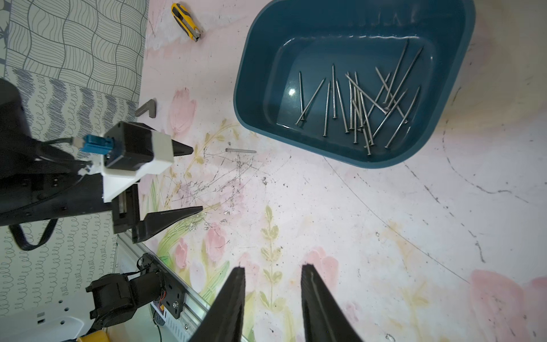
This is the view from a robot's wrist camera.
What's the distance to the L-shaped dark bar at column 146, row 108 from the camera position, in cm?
57 centimetres

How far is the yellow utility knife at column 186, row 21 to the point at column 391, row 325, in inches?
25 inches

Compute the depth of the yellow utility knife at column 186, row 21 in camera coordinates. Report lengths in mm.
455 millimetres

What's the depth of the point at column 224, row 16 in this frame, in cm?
40 centimetres

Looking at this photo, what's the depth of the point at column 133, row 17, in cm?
61 centimetres

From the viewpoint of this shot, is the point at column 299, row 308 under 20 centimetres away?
nope

